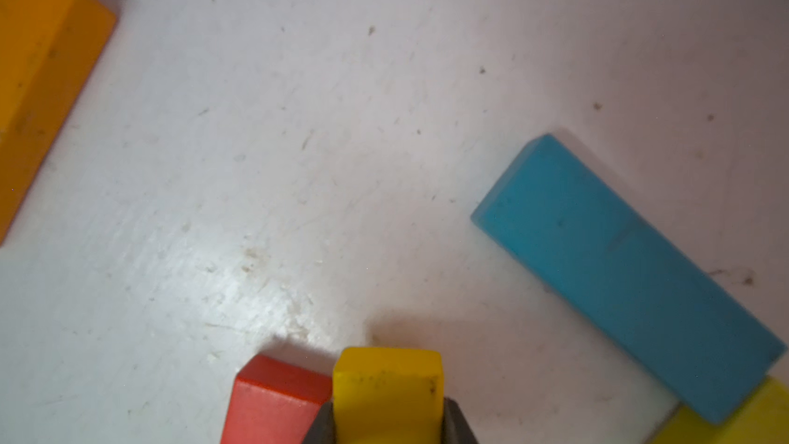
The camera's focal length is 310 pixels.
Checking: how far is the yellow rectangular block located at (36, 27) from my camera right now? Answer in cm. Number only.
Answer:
8.6
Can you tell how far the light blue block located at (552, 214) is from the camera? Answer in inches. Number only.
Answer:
3.4
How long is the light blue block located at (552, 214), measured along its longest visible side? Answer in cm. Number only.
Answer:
9.6
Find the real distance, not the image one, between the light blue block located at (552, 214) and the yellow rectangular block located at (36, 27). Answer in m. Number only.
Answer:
0.150
